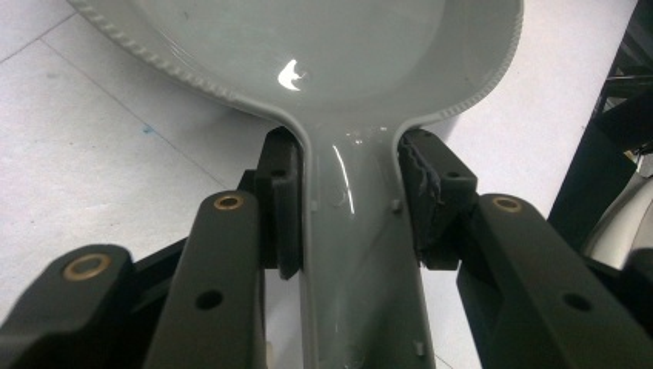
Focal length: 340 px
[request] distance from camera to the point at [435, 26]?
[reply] 0.154 m
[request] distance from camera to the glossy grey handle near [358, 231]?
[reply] 0.088 m
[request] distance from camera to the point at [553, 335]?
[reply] 0.048 m
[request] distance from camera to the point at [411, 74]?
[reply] 0.141 m
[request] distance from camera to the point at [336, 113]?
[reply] 0.111 m
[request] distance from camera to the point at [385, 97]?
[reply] 0.130 m
